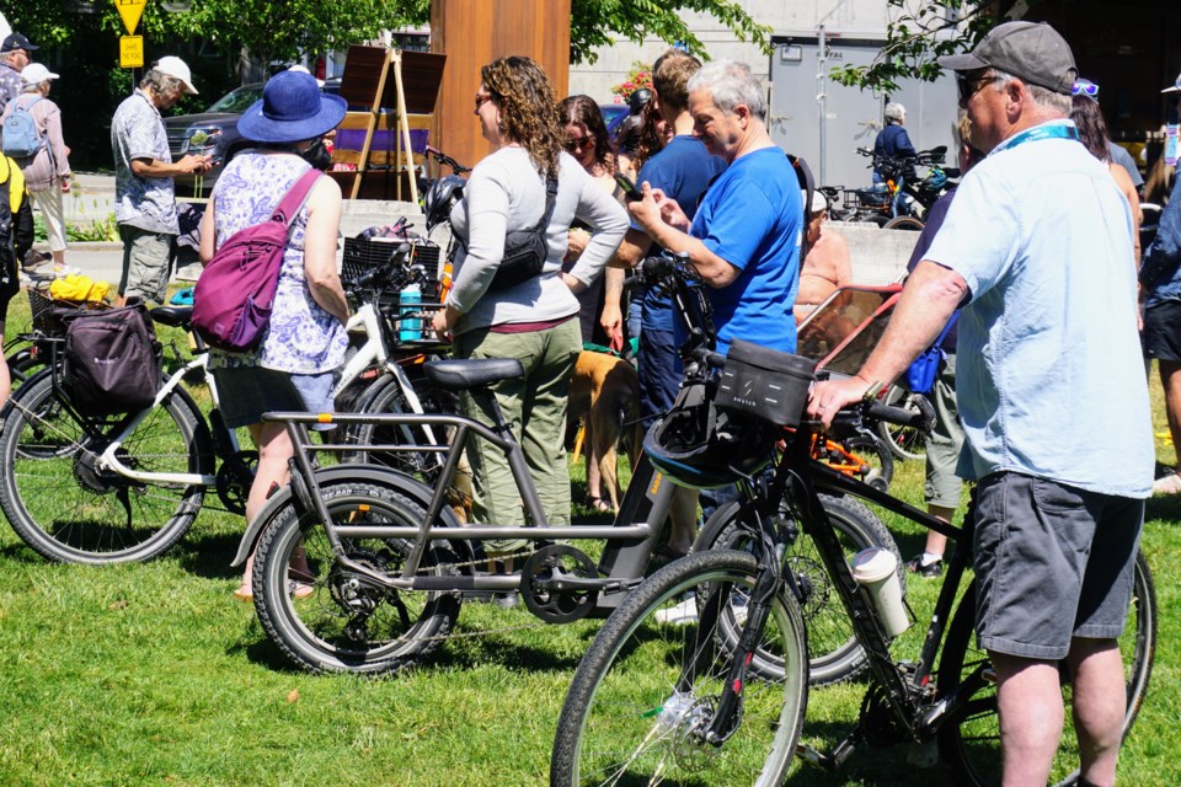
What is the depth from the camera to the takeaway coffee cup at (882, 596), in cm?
747.3
